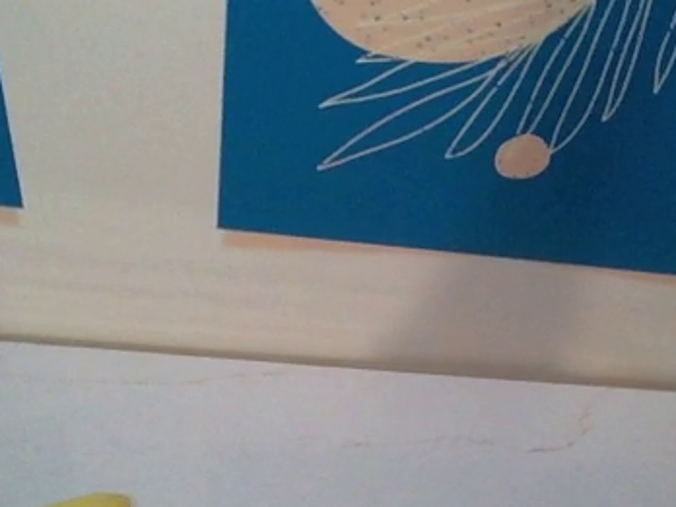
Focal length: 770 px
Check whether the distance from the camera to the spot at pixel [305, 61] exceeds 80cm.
no
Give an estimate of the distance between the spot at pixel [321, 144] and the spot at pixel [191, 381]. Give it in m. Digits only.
0.221
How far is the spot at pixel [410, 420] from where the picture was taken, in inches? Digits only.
23.0
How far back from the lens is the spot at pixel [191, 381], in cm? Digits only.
58.7
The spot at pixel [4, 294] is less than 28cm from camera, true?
no
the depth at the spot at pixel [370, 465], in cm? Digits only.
55.2
